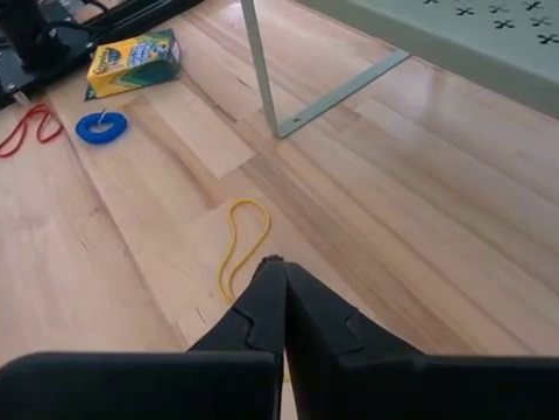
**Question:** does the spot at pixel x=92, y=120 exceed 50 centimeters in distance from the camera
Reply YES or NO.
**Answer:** NO

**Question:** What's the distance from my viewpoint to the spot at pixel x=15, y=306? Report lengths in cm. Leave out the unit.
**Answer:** 28.1

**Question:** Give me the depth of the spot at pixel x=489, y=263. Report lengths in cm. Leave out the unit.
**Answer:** 25.0

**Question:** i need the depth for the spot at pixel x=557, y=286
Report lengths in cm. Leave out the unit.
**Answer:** 23.6

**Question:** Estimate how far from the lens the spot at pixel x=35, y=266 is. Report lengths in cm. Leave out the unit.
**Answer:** 30.1

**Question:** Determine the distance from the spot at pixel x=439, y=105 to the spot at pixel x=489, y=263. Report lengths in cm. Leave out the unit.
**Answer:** 15.4

